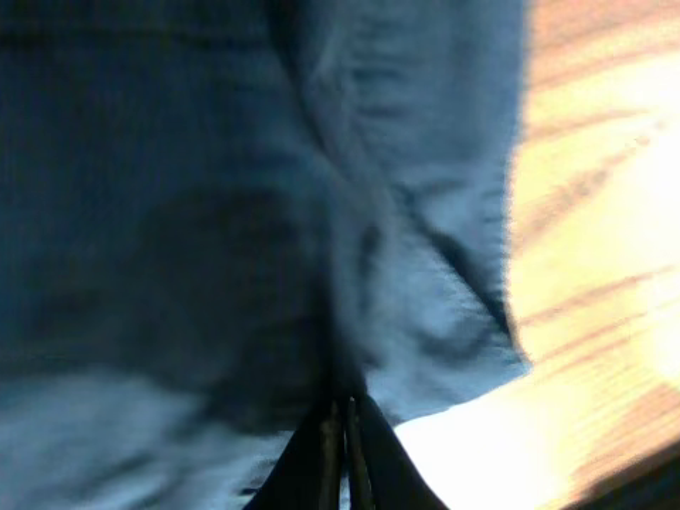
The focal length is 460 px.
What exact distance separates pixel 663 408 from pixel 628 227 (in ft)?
0.399

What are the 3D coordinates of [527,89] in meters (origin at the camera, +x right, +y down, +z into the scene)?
(0.047, -0.042, 0.115)

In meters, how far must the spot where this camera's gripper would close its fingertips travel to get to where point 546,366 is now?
0.109

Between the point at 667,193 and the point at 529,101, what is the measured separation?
6.9 cm

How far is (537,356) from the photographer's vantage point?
0.548 ft

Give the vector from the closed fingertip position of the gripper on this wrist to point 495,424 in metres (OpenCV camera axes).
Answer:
(0.061, 0.033, 0.084)

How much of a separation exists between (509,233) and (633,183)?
0.045m

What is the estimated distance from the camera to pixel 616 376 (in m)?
0.190

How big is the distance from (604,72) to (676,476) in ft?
0.760

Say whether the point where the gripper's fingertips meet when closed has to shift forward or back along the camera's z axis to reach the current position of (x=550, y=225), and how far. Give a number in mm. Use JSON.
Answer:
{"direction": "forward", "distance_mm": 44}

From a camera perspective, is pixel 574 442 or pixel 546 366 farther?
pixel 574 442

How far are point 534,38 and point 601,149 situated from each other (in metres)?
0.042

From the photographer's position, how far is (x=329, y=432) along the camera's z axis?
0.075 metres

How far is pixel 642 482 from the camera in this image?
24.1cm

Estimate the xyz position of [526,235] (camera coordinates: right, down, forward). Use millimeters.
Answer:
(56, -6, 138)

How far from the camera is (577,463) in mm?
215

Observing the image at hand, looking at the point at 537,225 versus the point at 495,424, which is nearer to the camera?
the point at 537,225

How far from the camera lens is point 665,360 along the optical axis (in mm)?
195

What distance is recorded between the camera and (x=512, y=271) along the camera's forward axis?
0.469 feet

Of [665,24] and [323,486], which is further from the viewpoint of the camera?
[665,24]

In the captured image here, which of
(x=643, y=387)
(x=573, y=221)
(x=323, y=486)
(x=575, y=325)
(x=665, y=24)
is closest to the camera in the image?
(x=323, y=486)

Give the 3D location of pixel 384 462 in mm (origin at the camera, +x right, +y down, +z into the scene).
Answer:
(6, 29, 64)

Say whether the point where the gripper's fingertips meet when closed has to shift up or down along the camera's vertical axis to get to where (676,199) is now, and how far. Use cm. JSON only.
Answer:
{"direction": "up", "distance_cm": 5.2}

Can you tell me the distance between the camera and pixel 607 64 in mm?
118

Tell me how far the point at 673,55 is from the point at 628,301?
0.280 feet

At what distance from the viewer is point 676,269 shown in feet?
0.550

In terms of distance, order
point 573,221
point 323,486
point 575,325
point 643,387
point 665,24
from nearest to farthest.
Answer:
point 323,486, point 665,24, point 573,221, point 575,325, point 643,387
